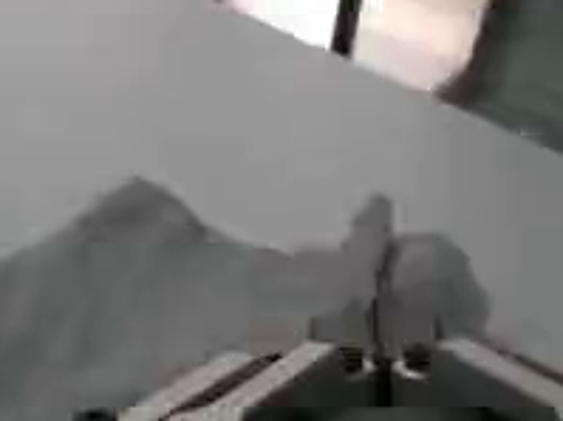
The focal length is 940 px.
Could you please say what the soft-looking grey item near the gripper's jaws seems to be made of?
Cloth
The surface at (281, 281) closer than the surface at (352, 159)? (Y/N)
Y
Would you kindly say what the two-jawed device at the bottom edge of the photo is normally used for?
Gripping and holding objects
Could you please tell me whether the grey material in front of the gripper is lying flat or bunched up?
Bunched up
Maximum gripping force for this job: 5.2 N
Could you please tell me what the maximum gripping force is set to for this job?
5.2 N
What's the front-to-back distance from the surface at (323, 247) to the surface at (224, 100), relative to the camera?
The surface at (224, 100) is 6.8 centimeters farther back.
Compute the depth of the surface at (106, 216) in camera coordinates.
I'd estimate 29.3 centimeters.
